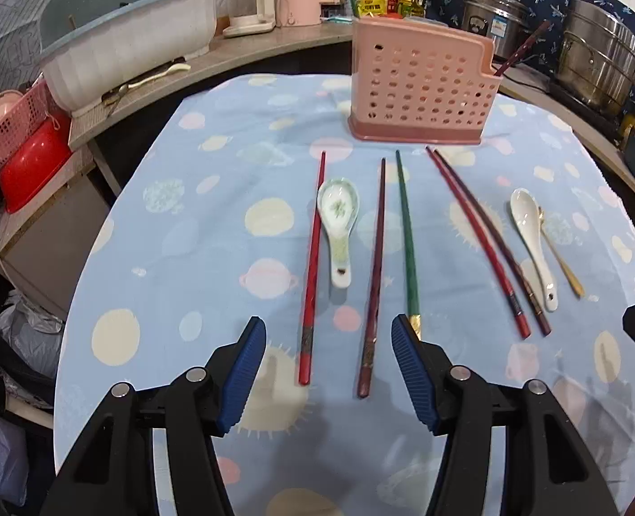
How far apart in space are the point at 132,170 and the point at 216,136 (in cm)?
27.3

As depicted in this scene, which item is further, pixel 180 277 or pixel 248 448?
pixel 180 277

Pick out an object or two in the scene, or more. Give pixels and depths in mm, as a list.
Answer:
- red chopstick (311,271): 214 mm
- green chopstick (408,235): 229 mm
- pink caddy (419,87): 245 mm
- blue dotted cloth (202,235): 237 mm
- white spoon (531,239): 220 mm
- patterned spoon (338,221): 239 mm

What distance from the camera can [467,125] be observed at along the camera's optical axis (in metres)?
0.290

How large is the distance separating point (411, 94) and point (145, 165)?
0.338 m

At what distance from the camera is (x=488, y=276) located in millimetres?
204

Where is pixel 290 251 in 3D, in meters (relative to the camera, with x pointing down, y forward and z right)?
(-0.005, 0.227, -0.022)

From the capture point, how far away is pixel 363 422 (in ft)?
0.497

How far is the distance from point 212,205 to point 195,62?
1.315 feet

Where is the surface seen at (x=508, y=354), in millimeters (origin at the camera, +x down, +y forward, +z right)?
(76, 165, 145)

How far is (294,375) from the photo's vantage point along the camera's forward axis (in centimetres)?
17.1

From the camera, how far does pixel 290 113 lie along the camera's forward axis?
342 mm

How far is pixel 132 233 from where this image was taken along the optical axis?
0.238m

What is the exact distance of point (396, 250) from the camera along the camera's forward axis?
22.4 cm

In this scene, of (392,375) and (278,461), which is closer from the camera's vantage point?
(278,461)

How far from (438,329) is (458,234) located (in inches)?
3.75

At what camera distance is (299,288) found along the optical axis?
0.680 feet
